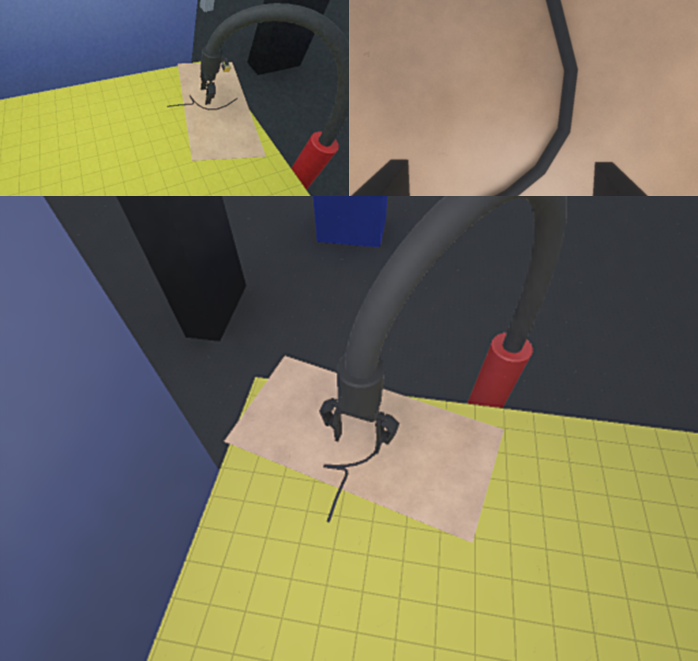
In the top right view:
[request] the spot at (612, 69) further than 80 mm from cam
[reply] yes
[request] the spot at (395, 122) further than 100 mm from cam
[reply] yes
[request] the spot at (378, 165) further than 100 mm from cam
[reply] yes
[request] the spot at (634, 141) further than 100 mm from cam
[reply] yes
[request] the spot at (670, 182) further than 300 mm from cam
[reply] no
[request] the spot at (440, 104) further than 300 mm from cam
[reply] no
